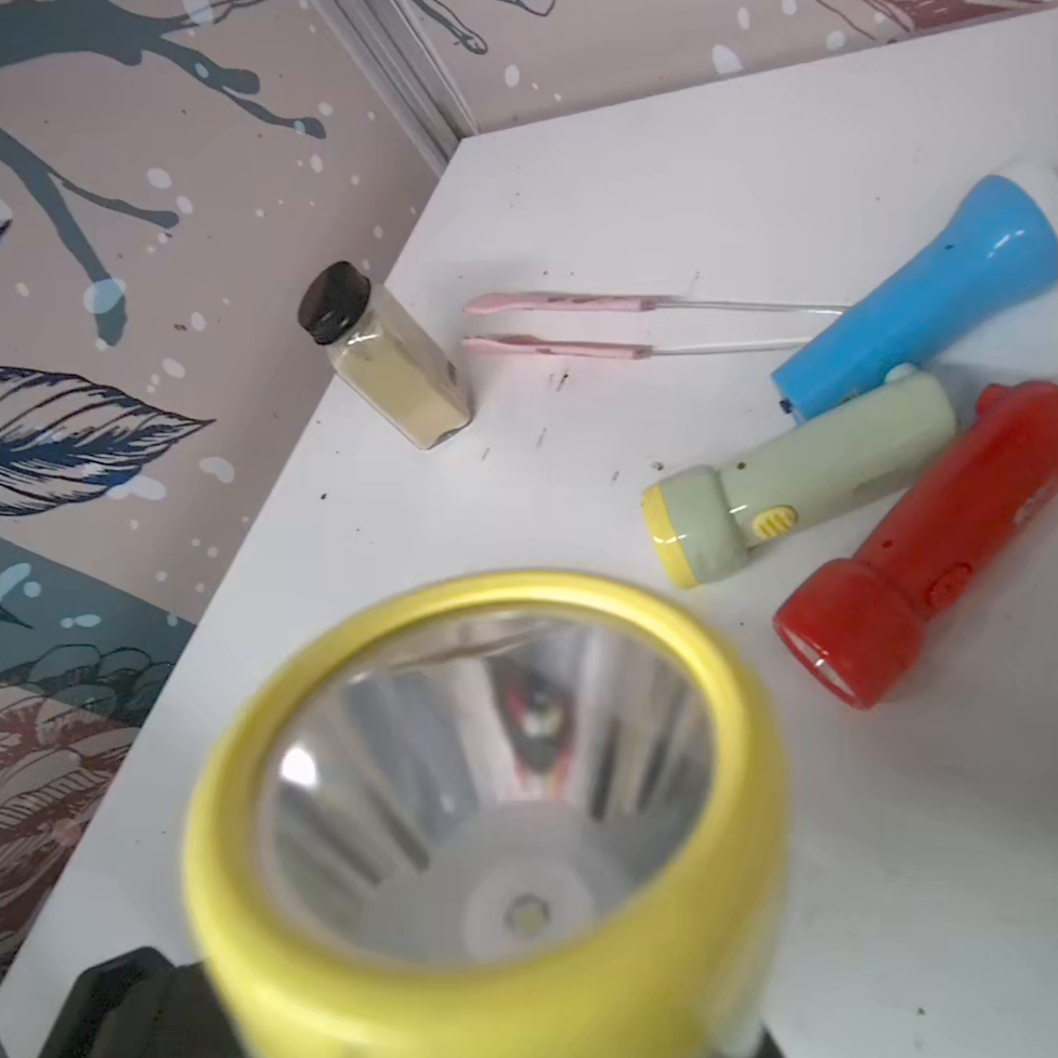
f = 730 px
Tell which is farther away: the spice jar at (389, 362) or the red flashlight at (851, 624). The spice jar.
